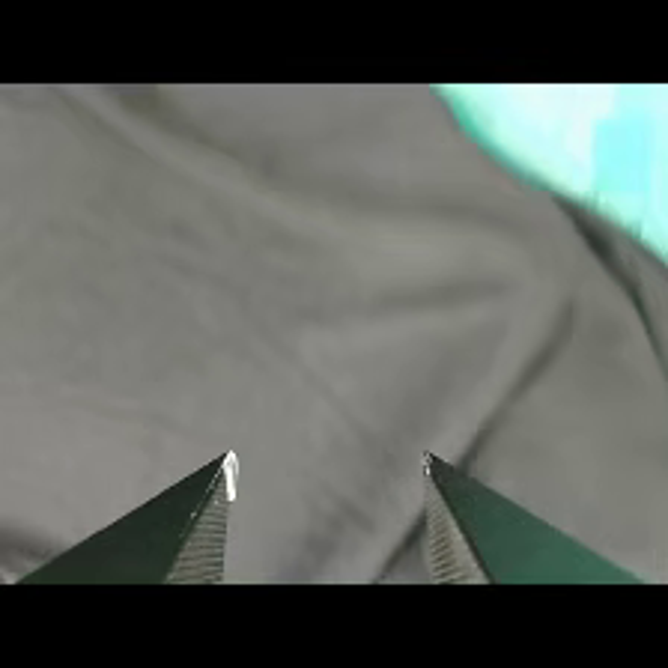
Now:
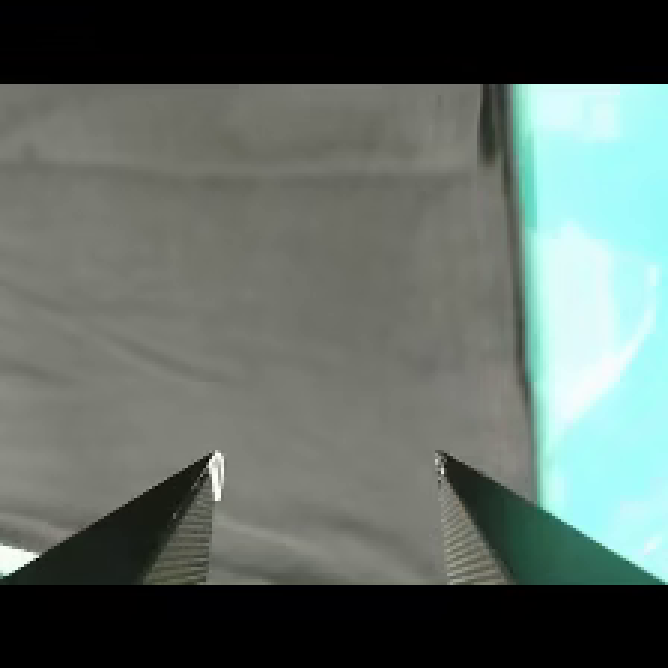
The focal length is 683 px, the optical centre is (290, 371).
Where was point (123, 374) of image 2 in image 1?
[277, 460]
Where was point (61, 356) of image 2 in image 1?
[213, 421]
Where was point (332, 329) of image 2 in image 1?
[531, 497]
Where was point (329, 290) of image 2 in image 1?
[546, 465]
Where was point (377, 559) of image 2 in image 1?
out of view
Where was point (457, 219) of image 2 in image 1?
out of view
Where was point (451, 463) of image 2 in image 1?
on the gripper
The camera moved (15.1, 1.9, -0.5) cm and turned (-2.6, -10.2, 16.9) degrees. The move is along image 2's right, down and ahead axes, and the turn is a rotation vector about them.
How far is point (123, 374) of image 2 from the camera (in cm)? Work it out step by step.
Match in image 1: (277, 460)
Lens distortion: small
With the camera's turn undone = (277, 460) rotated by (2.6, 10.2, -16.9) degrees = (420, 412)
Shift in x = 420 - 123 = 297 px
Pixels from centre = 420 - 290 = 130 px
Depth = (focal length · move right - pixels from centre · move ahead) / shift = (683 · 15.1 - 130 · (-0.5)) / 297 = (10313.3 - (-65)) / 297 = 10378.3 / 297 = 34.9 cm
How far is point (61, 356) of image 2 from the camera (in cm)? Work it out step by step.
Match in image 1: (213, 421)
Lens distortion: small
With the camera's turn undone = (213, 421) rotated by (2.6, 10.2, -16.9) degrees = (347, 393)
Shift in x = 347 - 61 = 286 px
Pixels from centre = 347 - 290 = 57 px
Depth = (focal length · move right - pixels from centre · move ahead) / shift = (683 · 15.1 - 57 · (-0.5)) / 286 = (10313.3 - (-28.5)) / 286 = 10341.8 / 286 = 36.2 cm
